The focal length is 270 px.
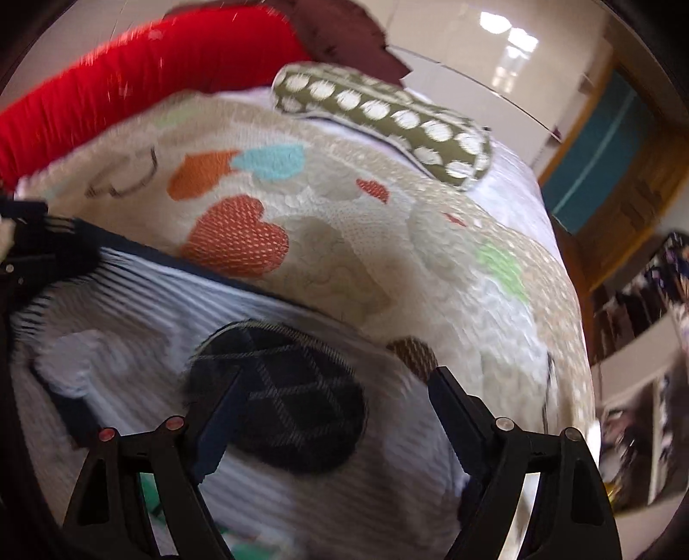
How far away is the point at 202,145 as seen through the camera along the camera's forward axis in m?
0.259

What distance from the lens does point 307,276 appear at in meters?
0.187

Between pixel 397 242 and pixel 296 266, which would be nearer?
pixel 296 266

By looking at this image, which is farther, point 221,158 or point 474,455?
point 221,158

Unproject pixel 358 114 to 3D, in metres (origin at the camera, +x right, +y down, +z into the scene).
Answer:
(0.029, -0.281, 0.339)

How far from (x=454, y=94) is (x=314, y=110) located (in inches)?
57.35

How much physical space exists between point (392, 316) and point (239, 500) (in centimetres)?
15.1

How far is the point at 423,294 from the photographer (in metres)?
0.204

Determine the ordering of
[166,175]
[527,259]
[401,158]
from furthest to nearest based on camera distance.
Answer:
1. [401,158]
2. [527,259]
3. [166,175]

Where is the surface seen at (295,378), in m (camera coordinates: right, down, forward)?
(-0.025, 0.045, 0.140)

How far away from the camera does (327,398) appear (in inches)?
5.47

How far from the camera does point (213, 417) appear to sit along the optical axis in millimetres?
73

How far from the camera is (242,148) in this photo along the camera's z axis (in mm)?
265

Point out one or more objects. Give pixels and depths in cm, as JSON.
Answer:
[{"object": "pants", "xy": [141, 310], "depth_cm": 13.6}]

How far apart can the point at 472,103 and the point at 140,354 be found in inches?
73.72

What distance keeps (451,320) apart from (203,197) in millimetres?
238

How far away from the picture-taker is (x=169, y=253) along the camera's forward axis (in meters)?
0.167

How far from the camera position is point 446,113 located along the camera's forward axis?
0.985 ft
